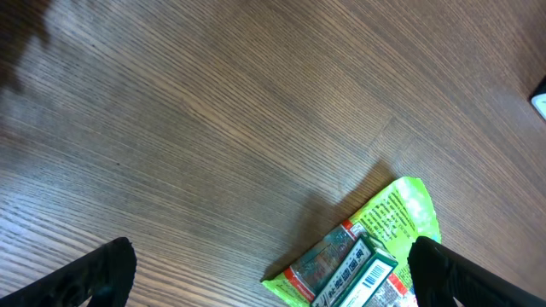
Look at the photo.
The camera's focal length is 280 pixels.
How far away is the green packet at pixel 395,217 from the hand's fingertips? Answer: 8.4in.
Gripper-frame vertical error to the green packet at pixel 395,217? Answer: Down by 4.0in.
